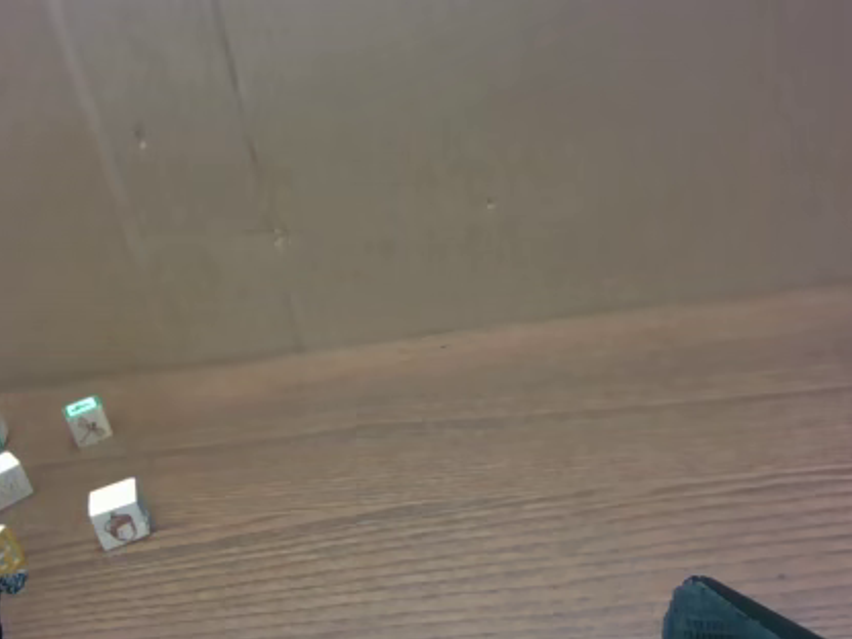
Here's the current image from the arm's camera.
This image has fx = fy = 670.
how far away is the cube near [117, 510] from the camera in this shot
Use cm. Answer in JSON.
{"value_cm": 41.7}
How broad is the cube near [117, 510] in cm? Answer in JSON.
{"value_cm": 3.4}
